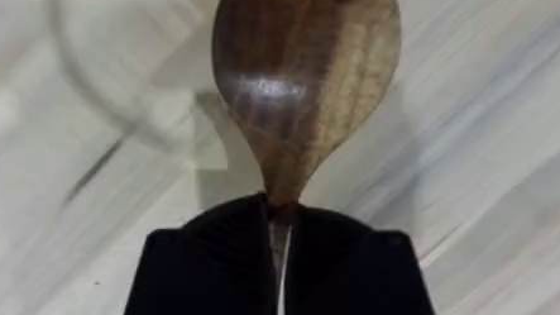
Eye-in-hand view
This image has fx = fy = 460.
<question>Out of point [135, 33] and point [484, 124], which one is the farther away?</question>
<answer>Point [484, 124]</answer>
<question>Compute the depth of point [115, 176] in camera coordinates. In inches, please.</question>
<answer>9.4 in</answer>
<question>Give me the range from the camera to point [219, 132]. In inches, please.</question>
<answer>9.4 in</answer>
<question>What is the distance between the camera and point [480, 144]? In inches, please.</question>
<answer>10.3 in</answer>
<question>Camera distance of point [383, 110]? In inches, please.</question>
<answer>9.7 in</answer>
